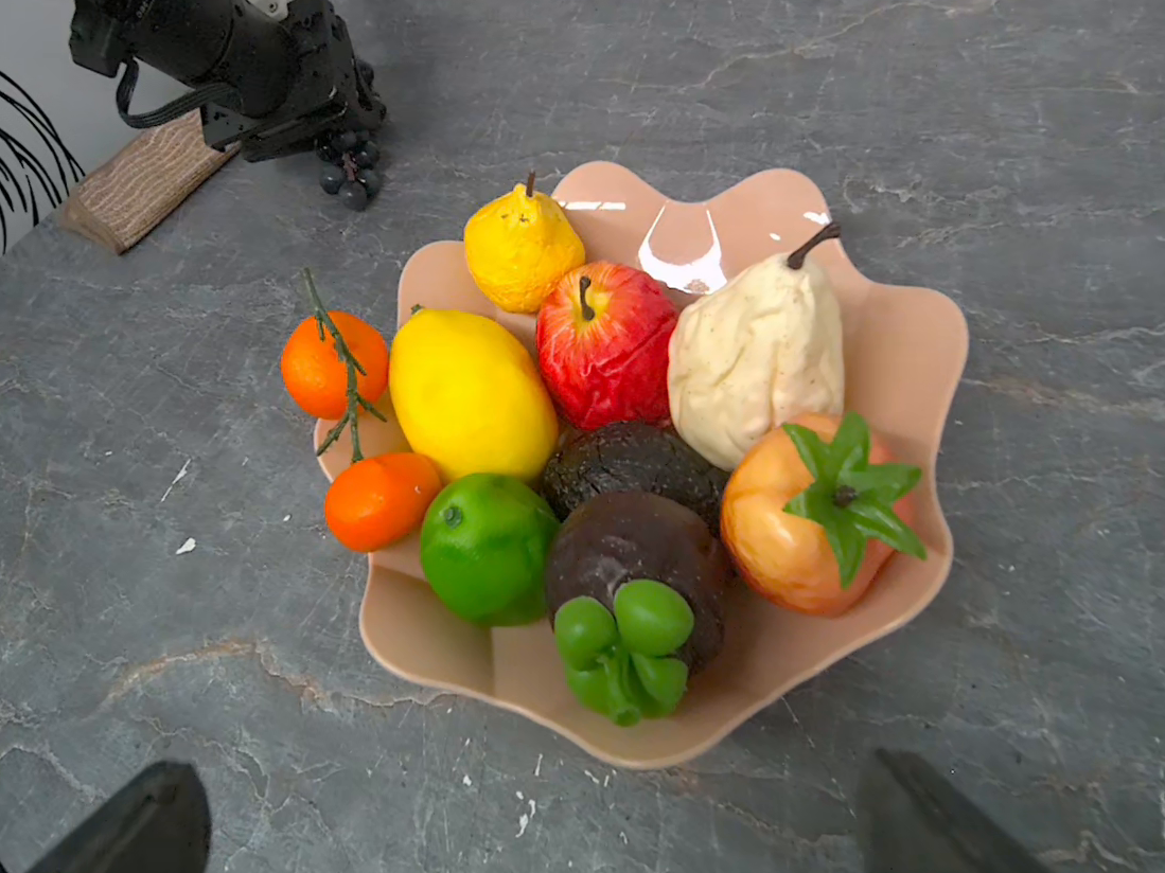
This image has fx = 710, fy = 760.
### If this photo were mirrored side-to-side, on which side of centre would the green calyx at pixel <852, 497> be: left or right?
Left

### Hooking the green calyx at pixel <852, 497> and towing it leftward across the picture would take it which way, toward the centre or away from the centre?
Toward the centre

